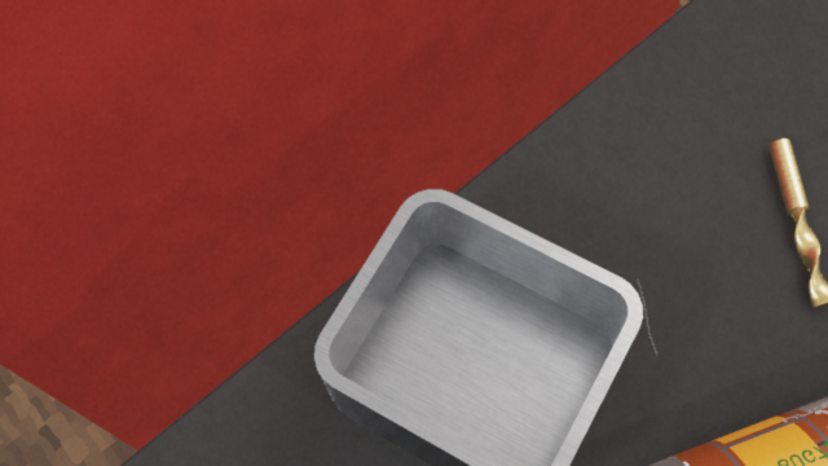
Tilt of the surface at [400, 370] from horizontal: 0°
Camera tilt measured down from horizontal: 67°
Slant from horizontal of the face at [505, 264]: 90°
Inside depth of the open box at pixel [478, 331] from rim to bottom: 4 cm
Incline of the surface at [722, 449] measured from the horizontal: 57°
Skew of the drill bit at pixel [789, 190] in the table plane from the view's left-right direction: 84°
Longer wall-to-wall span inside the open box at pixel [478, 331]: 9 cm
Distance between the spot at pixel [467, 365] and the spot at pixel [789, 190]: 16 cm
